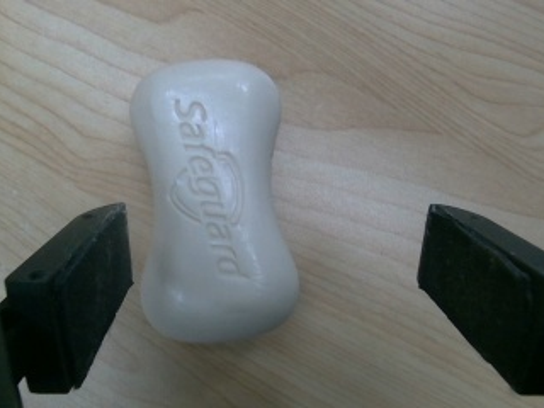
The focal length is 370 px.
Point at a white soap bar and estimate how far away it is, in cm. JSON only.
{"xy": [220, 277], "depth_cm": 10.9}
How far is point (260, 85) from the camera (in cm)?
11.9
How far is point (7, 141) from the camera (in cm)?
14.1
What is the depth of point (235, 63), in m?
0.121
